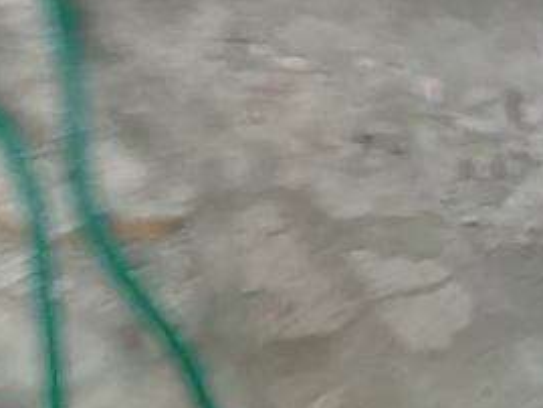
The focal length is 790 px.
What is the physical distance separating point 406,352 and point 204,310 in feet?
0.093

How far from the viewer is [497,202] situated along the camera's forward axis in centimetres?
10.7

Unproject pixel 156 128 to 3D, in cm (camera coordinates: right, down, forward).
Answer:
(-1.7, -1.1, 11.4)

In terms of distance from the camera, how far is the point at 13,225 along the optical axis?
0.119m

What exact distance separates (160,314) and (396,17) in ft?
0.174

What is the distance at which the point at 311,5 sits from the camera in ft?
0.359

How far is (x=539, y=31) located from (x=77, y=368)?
8.0 centimetres

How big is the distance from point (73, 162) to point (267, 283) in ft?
0.112

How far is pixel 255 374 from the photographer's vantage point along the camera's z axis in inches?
4.46

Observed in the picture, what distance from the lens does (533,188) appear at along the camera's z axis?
10.6 cm

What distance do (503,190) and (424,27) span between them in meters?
0.024

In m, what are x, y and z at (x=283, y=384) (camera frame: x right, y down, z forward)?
(0.001, 0.025, 0.113)

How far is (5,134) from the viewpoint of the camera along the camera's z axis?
11.8 cm

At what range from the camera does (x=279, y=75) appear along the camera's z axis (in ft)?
0.363

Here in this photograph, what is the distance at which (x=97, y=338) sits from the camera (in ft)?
0.385

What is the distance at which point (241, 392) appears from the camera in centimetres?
11.4

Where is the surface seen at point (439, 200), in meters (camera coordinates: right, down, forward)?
(0.022, 0.000, 0.108)

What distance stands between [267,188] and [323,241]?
1.1cm
